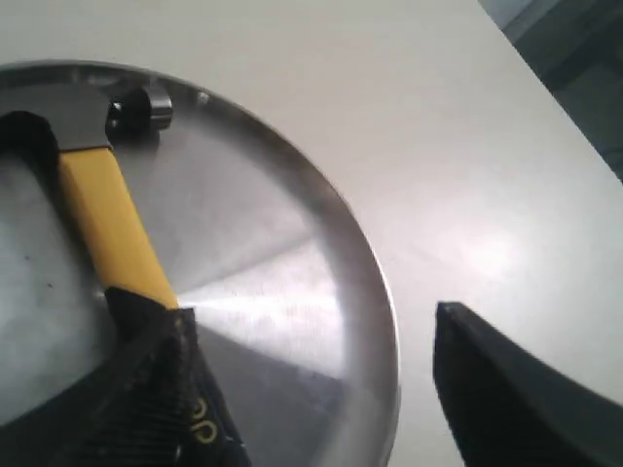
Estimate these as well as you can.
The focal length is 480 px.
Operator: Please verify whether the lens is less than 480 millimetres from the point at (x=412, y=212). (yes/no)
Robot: Yes
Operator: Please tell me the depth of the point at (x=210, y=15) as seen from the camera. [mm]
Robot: 323
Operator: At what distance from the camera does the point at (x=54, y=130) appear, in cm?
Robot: 20.5
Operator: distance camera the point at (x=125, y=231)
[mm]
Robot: 198
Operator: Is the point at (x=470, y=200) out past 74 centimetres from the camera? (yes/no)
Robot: No
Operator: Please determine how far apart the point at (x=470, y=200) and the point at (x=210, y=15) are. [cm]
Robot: 23.4
